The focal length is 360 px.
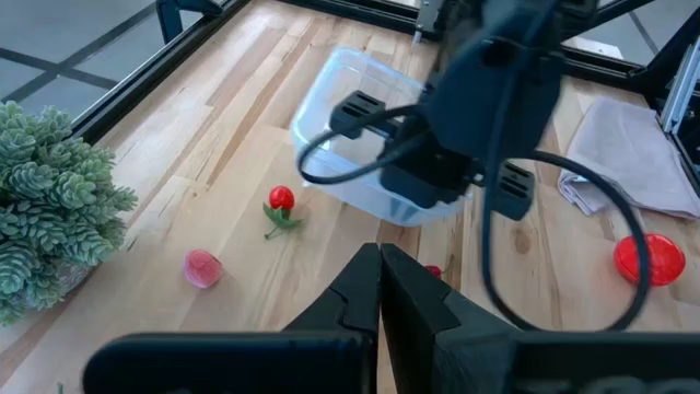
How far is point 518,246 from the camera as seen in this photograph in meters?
0.372

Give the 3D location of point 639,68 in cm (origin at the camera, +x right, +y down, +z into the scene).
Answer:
(51.3, -23.8, 62.7)

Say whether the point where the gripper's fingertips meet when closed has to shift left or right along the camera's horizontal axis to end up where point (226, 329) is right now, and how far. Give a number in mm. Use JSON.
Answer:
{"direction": "left", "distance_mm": 110}

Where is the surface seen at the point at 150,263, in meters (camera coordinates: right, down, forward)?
(-0.175, 0.054, 0.303)

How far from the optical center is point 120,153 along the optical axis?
1.224 feet

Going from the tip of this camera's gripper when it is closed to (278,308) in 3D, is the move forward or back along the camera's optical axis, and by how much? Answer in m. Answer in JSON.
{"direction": "forward", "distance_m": 0.186}

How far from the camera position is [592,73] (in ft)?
2.051

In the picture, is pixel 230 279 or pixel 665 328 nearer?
pixel 230 279

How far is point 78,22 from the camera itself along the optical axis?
7.188 feet

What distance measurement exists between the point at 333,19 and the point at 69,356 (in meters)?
0.609

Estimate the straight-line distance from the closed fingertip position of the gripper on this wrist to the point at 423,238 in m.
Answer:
0.260

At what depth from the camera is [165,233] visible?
323 millimetres

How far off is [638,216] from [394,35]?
0.465m

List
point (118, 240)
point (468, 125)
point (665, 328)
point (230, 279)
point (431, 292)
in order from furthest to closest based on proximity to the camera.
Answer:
point (665, 328), point (230, 279), point (118, 240), point (468, 125), point (431, 292)

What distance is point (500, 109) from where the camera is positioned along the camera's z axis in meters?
0.182

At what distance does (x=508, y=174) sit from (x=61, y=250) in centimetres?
28.8

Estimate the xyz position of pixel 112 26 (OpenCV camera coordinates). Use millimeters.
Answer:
(-1520, -1100, 2211)

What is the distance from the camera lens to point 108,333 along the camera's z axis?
26.5 centimetres

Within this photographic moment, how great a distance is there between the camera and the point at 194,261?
11.47 inches

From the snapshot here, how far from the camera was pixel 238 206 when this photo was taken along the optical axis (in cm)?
35.4

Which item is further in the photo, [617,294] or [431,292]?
[617,294]

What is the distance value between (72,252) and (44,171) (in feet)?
0.165

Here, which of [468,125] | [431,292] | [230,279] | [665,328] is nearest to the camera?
[431,292]

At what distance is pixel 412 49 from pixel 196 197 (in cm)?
44.7

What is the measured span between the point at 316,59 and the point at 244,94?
0.142m

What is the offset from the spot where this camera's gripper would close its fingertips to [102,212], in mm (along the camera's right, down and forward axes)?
(-172, -11, 118)
